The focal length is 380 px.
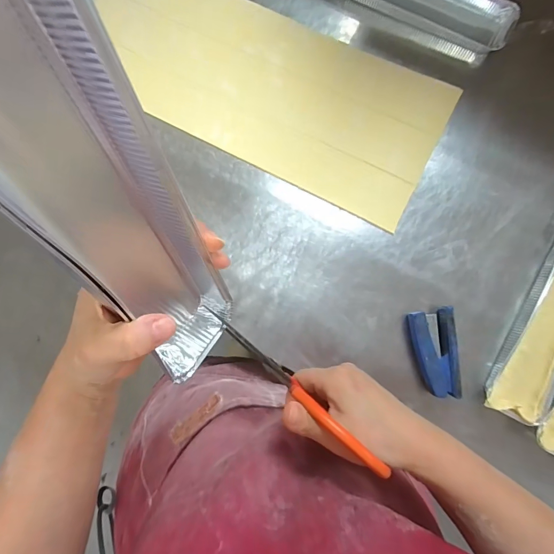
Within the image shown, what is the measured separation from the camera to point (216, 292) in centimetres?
31.5

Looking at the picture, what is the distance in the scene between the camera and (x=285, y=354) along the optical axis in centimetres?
55.7

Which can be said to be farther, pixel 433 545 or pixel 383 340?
pixel 383 340

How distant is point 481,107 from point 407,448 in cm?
53.5

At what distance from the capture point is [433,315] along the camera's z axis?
21.52 inches

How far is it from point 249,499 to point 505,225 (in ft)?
1.693

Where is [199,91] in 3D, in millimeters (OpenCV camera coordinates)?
(-123, -292, 575)

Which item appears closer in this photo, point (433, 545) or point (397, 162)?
point (433, 545)

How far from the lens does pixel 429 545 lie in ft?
0.825

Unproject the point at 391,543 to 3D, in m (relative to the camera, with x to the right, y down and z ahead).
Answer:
(0.070, 0.165, 0.251)

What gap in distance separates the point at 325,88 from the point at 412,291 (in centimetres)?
34.1

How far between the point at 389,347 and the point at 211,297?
335mm

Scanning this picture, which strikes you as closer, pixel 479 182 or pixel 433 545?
pixel 433 545

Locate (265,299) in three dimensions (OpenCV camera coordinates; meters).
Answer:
(-0.019, 0.031, 0.558)

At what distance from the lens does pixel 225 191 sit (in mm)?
576

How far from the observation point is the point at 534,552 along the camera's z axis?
298 millimetres

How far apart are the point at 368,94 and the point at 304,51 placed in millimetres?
123

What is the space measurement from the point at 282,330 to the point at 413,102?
15.64 inches

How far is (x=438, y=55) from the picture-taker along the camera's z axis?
599 millimetres

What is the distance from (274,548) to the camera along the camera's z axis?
25.7 centimetres

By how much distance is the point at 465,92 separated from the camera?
0.586 m
